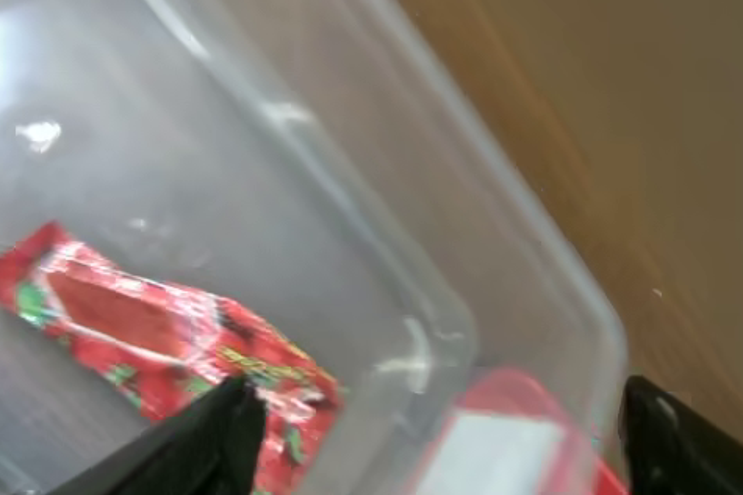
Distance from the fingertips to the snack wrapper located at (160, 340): 15.0 cm.
